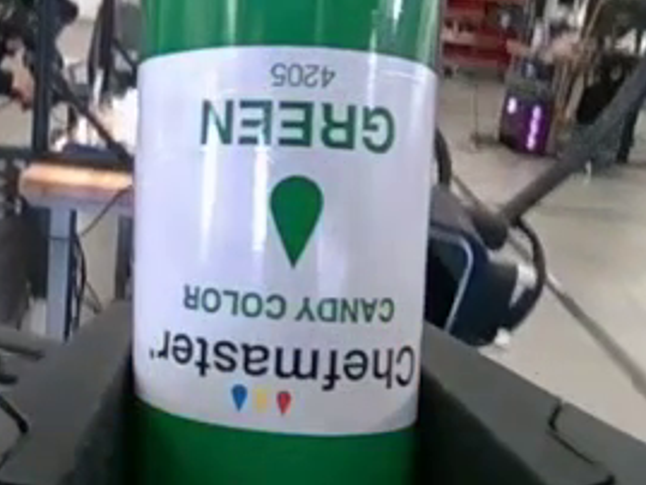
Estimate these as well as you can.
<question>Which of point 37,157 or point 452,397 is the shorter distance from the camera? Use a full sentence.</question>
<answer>In the comparison between point 37,157 and point 452,397, the closer to the camera is point 452,397.</answer>
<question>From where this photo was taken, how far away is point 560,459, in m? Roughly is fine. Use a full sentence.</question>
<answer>The estimated depth of point 560,459 from the camera is 0.07 meters.</answer>
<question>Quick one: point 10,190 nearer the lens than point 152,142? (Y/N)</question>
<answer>N.</answer>
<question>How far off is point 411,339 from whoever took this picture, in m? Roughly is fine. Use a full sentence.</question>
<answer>From where the picture was taken, point 411,339 is about 0.09 meters away.</answer>
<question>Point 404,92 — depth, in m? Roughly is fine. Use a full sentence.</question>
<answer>The camera's distance to point 404,92 comes out to 0.08 meters.</answer>
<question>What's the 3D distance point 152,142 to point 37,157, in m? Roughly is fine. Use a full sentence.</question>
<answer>As the crow flies, point 152,142 to point 37,157 is 1.94 meters.</answer>
